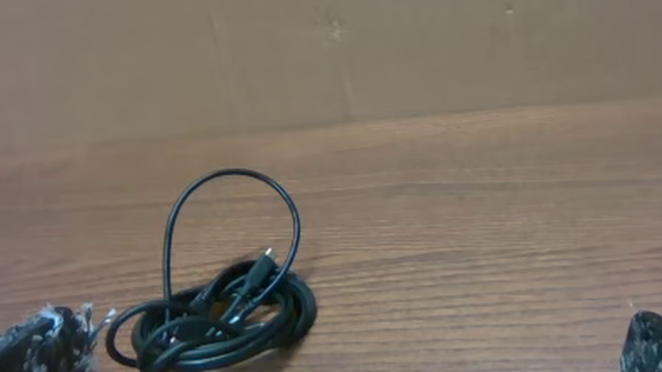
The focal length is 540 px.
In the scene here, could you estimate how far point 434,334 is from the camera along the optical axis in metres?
0.34

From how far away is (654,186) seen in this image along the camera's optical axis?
420 mm

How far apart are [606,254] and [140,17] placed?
1.859 ft

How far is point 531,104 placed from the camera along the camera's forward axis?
0.59 metres

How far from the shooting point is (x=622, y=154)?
18.40 inches

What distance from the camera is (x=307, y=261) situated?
0.43m

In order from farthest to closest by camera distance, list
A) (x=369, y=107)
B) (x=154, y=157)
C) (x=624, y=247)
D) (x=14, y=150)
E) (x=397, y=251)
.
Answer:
(x=14, y=150) → (x=154, y=157) → (x=369, y=107) → (x=397, y=251) → (x=624, y=247)

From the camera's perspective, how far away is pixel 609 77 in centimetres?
55.4

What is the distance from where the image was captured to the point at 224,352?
1.045ft

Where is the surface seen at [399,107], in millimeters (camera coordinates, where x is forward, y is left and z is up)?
(629, -81, 92)

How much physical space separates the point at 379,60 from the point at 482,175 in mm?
198

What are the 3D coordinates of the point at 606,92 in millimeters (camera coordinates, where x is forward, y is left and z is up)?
(563, -299, 101)

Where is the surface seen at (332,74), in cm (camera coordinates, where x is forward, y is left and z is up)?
(62.9, -0.3, 13.2)

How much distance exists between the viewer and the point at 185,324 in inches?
13.42

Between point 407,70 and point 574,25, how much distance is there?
0.18 metres

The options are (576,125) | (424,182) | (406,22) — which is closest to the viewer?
(424,182)

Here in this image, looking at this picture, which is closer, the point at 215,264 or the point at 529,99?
the point at 215,264

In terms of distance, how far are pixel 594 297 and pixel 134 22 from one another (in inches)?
22.95

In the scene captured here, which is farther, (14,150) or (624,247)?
(14,150)

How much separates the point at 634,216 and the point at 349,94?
1.129 feet

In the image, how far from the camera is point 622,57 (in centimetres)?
54.0

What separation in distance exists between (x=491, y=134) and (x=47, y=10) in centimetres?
56.2

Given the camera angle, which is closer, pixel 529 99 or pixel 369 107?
pixel 529 99
